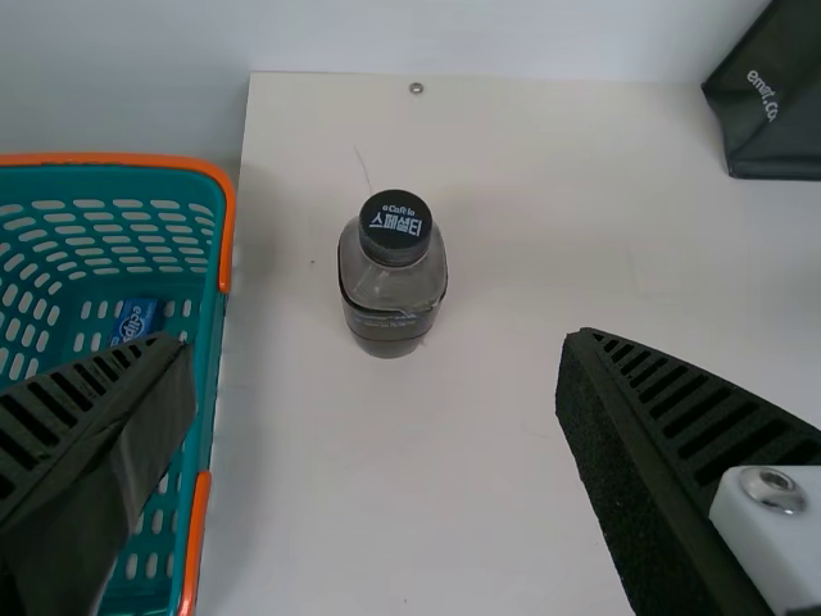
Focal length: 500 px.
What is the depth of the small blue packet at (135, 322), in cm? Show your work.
True span ≈ 4.1 cm
Edges: (116, 318), (152, 327)
Span in pixels = √((152 − 116)² + (327 − 318)²) = 37 px
Depth = focal length × true span / span in pixels = 500 × 4.1 / 37 = 55.4 cm
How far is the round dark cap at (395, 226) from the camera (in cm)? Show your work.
True span ≈ 4.1 cm
Edges: (395, 190), (395, 266)
Span in pixels = 266 − 190 = 76 px
Depth = focal length × true span / span in pixels = 500 × 4.1 / 76 = 27.0 cm
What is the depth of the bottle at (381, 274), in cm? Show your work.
True span ≈ 6.3 cm
Edges: (338, 280), (445, 267)
Span in pixels = √((445 − 338)² + (280 − 267)²) = 108 px
Depth = focal length × true span / span in pixels = 500 × 6.3 / 108 = 29.2 cm
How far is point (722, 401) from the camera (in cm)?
8.3
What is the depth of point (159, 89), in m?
0.520
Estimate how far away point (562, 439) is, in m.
0.391
